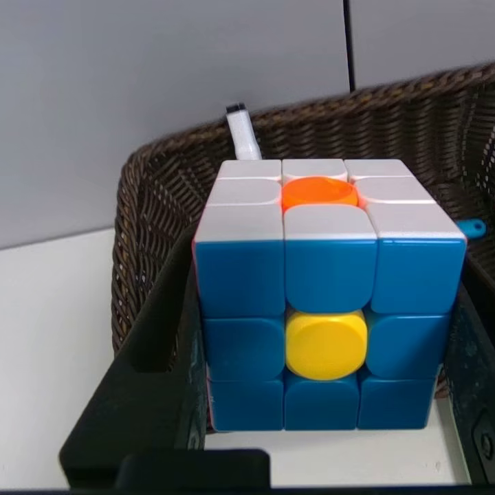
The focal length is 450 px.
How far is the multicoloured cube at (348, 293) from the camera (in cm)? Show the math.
True size ≈ 6.0 cm
Edges: (199, 296), (455, 292)
Size in the image = sqrt((455 - 199)^2 + (296 - 292)^2) = 256 px
Depth = focal length * true size / size in the image = 450 * 6.0 / 256 = 10.5 cm
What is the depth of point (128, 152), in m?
0.34
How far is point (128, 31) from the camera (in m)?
0.25
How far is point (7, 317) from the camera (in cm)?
40.9
